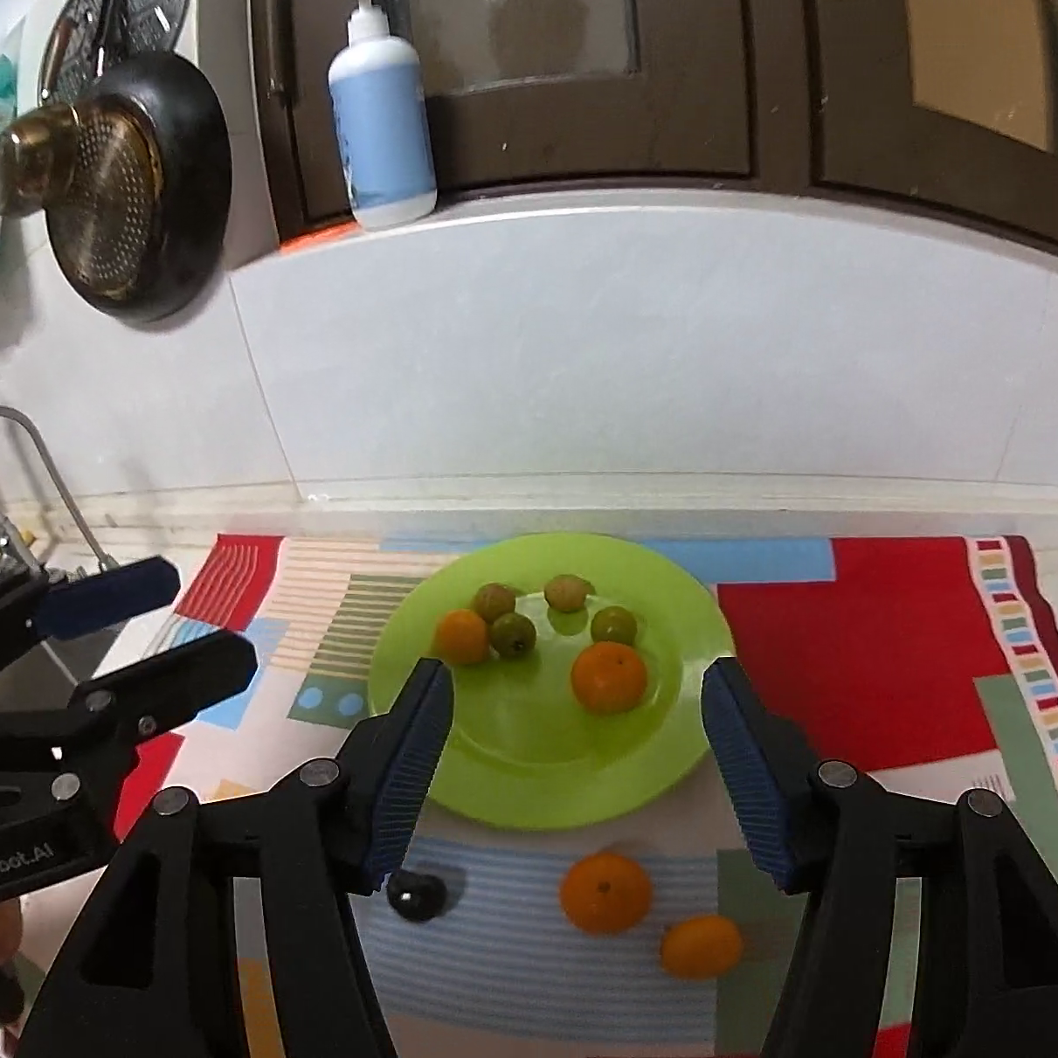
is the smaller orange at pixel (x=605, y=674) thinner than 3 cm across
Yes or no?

no

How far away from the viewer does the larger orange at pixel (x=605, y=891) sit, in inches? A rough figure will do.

~7 in

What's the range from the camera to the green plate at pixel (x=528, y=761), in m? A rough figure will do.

~0.27 m

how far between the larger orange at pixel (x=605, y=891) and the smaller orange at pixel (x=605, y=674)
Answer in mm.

~116 mm

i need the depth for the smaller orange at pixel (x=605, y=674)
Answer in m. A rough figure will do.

~0.28 m

